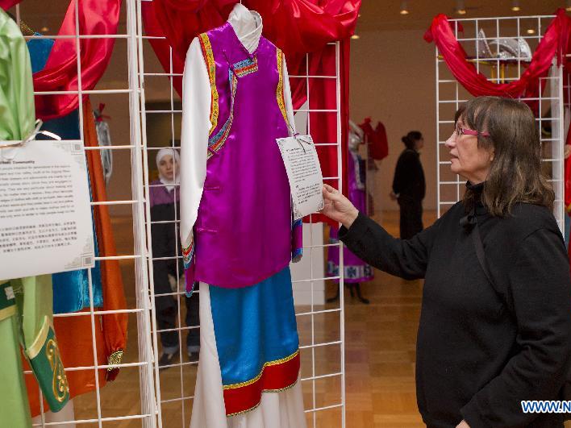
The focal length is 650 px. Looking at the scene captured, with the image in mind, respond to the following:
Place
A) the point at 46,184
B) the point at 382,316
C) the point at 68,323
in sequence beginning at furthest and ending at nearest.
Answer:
1. the point at 382,316
2. the point at 68,323
3. the point at 46,184

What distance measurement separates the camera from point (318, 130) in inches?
99.5

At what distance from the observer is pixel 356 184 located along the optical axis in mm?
6375

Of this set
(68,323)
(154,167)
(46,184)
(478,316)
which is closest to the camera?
(46,184)

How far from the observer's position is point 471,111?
72.4 inches

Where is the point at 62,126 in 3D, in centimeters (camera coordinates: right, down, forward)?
(-72, -28, 211)

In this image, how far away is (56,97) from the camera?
198 centimetres

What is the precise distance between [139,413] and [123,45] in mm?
9442

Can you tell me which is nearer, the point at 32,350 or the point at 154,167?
the point at 32,350

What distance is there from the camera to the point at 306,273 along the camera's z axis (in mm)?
5941

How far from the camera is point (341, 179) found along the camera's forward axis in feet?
7.94

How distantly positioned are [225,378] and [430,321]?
62 centimetres

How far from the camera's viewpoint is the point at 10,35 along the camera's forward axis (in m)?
1.27

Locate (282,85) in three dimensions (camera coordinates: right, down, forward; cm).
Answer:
(-1, -41, 205)

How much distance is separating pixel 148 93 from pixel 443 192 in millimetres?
6985

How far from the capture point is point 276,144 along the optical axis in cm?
201

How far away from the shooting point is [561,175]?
3.40 m

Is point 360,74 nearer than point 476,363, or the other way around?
point 476,363

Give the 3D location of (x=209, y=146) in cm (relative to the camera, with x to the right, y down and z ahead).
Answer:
(-21, -19, 183)

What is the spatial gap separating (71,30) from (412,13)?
36.3 feet

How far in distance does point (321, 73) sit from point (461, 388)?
1.25 m

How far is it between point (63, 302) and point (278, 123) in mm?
855
